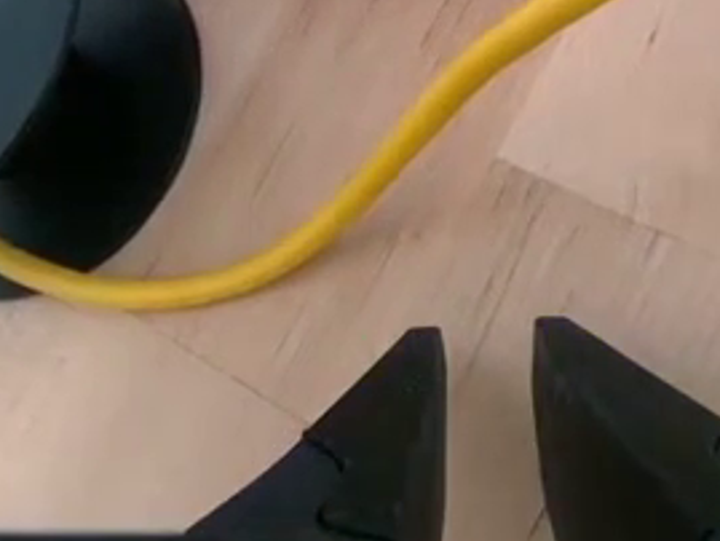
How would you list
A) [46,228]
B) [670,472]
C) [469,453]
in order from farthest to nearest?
[46,228]
[469,453]
[670,472]

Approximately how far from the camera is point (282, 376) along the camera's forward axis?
127mm

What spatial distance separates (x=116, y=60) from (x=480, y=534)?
93 millimetres

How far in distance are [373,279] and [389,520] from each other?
65mm

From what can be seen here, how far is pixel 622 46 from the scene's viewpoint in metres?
0.12

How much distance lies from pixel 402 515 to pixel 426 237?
62mm

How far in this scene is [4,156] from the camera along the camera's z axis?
0.11 meters

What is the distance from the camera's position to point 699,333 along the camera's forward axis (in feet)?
0.36

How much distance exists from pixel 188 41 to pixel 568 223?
0.229 feet

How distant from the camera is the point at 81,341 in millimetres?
138

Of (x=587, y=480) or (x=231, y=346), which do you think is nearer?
(x=587, y=480)

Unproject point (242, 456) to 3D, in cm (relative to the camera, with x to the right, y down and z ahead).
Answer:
(-1.7, 2.6, 12.6)

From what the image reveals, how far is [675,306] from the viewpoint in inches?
4.43

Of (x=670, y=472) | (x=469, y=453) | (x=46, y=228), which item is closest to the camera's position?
(x=670, y=472)

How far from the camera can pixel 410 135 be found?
0.11 metres

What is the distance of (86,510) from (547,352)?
0.07m

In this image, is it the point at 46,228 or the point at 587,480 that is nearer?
the point at 587,480

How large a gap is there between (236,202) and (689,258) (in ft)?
0.22

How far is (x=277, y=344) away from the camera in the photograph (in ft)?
0.42

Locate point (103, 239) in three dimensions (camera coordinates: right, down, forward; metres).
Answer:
(-0.040, -0.005, 0.140)

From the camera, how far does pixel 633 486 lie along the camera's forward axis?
2.75 inches

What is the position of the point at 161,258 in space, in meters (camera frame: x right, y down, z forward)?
(-0.031, -0.002, 0.137)

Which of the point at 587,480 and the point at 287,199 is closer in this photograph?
the point at 587,480
